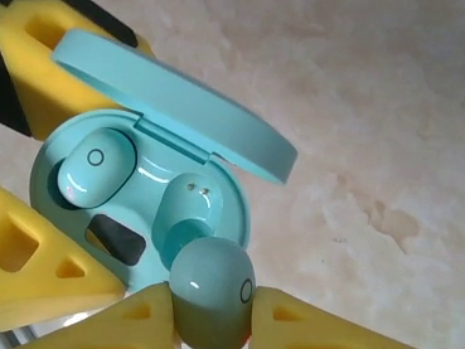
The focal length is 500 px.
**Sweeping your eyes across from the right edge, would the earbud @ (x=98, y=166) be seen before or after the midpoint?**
After

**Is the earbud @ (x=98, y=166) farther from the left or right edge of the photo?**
Right

